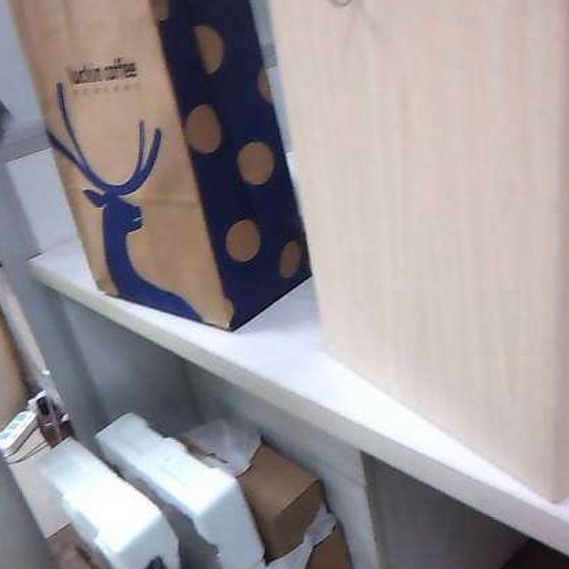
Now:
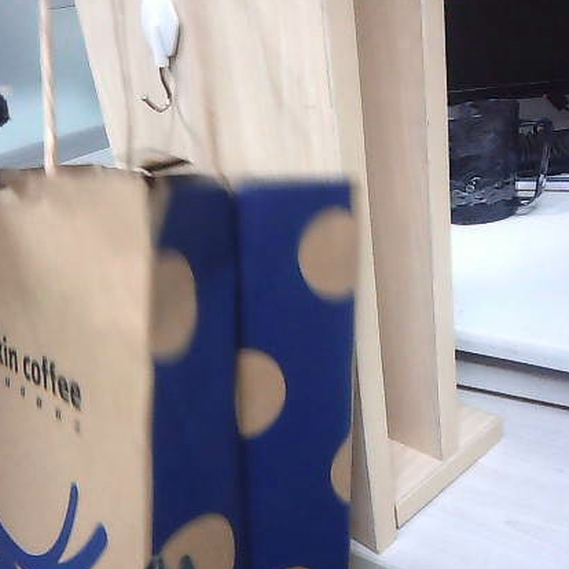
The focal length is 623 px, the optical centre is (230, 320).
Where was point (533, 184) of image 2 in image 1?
out of view
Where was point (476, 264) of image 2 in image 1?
out of view
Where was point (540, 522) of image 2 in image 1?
out of view
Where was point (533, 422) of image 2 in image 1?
out of view
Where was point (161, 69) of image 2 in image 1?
out of view
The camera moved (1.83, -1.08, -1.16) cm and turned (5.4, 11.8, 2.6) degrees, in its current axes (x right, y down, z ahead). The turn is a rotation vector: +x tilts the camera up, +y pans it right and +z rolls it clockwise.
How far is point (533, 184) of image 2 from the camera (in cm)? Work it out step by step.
In image 1: out of view, so can't triangulate
Depth ≈ 58.8 cm
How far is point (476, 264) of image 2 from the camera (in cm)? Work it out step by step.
In image 1: out of view, so can't triangulate
Depth ≈ 50.3 cm
